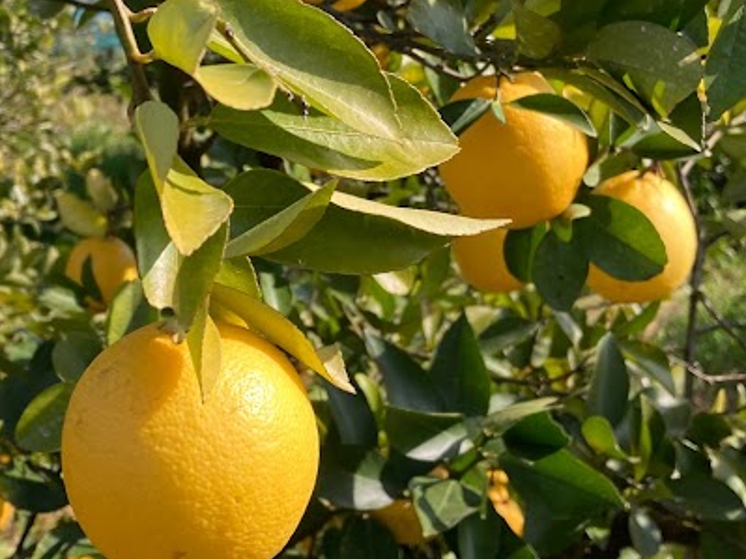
Work out how far the ripe lemon at <189, 457> is from the camera's viewpoint. Report lengths in cm. Answer in JSON.
Answer: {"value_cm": 46.0}
